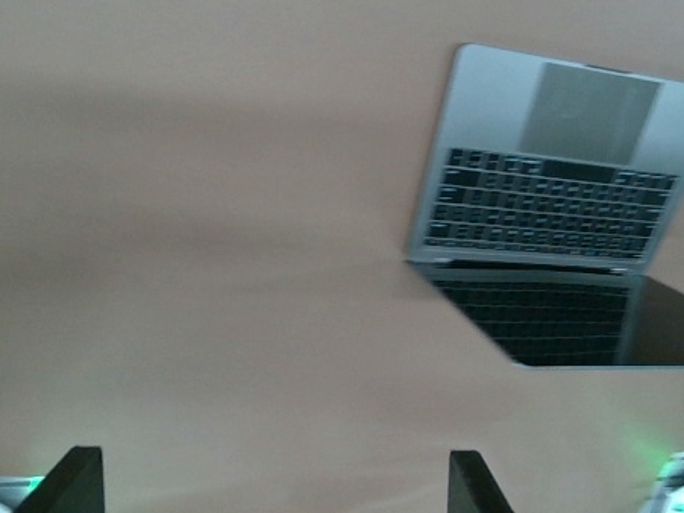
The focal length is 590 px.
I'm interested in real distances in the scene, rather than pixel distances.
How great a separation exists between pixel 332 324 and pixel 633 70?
1.245ft

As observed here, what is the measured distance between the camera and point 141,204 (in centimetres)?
49.1

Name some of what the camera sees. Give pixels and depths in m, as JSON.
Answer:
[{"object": "laptop", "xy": [554, 187], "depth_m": 0.596}]

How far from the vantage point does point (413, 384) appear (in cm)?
67.2

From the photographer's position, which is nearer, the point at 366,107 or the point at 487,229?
the point at 366,107

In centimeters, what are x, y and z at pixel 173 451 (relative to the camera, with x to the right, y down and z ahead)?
(-18.0, 20.7, 62.2)

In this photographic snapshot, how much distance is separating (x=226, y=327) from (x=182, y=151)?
0.593ft

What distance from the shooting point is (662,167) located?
2.046ft

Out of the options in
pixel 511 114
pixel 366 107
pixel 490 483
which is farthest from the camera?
pixel 511 114

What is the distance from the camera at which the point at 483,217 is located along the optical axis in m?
0.589

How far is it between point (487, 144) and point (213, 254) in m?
0.274

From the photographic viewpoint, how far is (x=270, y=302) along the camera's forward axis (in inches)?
22.49

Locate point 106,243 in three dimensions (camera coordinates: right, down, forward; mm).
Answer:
(-203, -11, 498)

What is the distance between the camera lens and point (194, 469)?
64.3 cm

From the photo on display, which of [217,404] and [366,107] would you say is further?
[217,404]

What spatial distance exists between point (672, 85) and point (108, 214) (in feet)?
1.793

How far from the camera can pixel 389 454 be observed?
71.3 cm

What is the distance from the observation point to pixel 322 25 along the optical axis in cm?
46.5
